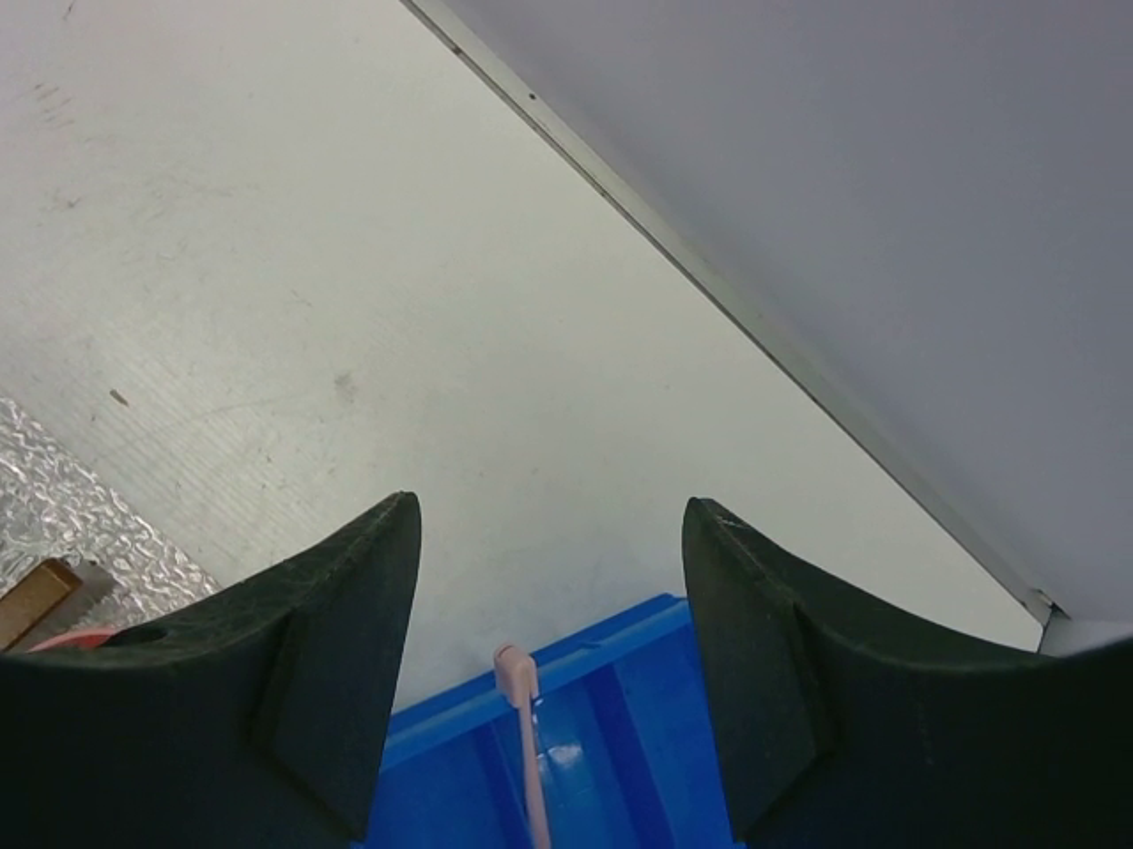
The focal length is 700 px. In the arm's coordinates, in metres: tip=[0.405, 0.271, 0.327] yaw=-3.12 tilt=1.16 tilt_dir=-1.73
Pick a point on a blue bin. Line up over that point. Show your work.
Blue bin: pixel (627, 756)
Spot straight below the gripper: (367, 572)
Offset right in the image ~ 0.173 m
Offset up in the image ~ -0.117 m
Image right, in the arm's axes = (cos(yaw), sin(yaw)) = (cos(-3.12), sin(-3.12)) = (-1.000, -0.022)
Image up, in the arm's axes = (-sin(yaw), cos(yaw)) = (0.022, -1.000)
Move = offset right * image right + offset up * image up = 0.173 * (-1.000, -0.022) + (-0.117) * (0.022, -1.000) = (-0.176, 0.113) m
Target = tip + move = (0.405, 0.271) + (-0.176, 0.113) = (0.229, 0.384) m
Distance to move = sqrt((-0.176)**2 + 0.113**2) = 0.209 m
Lined up to begin with (within 0.02 m)? 0.209 >= 0.02, so no
